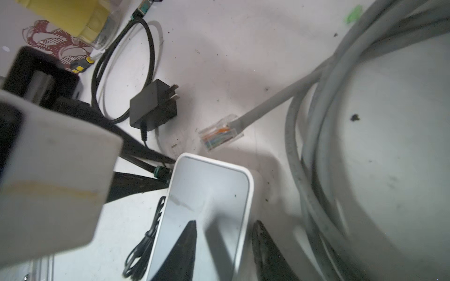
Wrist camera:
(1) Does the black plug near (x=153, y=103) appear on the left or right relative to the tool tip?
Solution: left
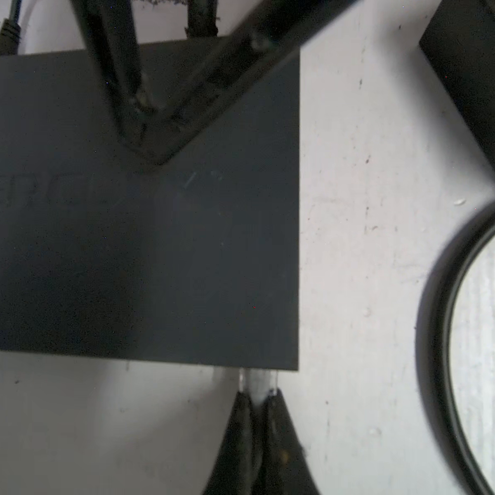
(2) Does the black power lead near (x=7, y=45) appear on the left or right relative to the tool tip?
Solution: left
